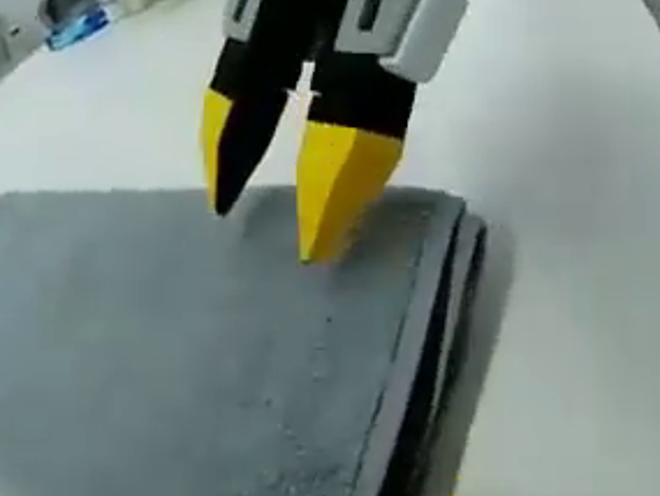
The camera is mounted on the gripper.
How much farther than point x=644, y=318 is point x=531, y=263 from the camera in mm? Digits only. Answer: 31
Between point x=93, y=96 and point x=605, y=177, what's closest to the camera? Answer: point x=605, y=177
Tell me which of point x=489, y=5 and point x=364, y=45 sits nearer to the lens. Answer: point x=364, y=45
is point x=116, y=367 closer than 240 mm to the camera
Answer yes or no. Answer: Yes.
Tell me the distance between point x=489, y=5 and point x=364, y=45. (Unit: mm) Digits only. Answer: 291
